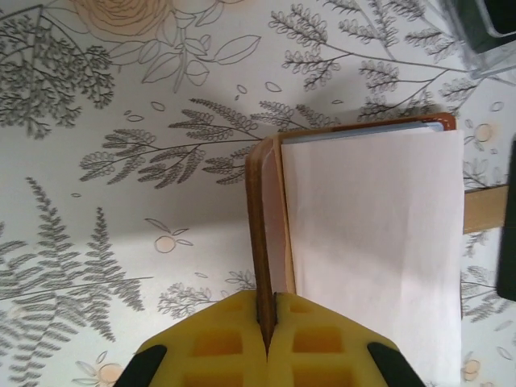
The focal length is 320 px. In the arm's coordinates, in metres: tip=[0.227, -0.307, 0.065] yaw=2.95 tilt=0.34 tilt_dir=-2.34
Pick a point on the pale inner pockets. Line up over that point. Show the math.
Pale inner pockets: at (371, 242)
Going straight down, the gripper lands at: (244, 251)
Gap right in the image ≈ 0.048 m
Gap up in the image ≈ 0.008 m
Image right, in the arm's axes = (cos(yaw), sin(yaw)) = (cos(2.95), sin(2.95)) = (-0.982, 0.190)
Image up, in the arm's axes = (-sin(yaw), cos(yaw)) = (-0.190, -0.982)
Move = gap right × image right + gap up × image up = 0.048 × (-0.982, 0.190) + 0.008 × (-0.190, -0.982) = (-0.049, 0.001) m
Target = tip + move = (0.227, -0.307) + (-0.049, 0.001) = (0.178, -0.306) m
Distance to move = √((-0.049)² + 0.001²) = 0.049 m
Lined up before the move (within 0.02 m)? 0.049 ≥ 0.02, so no
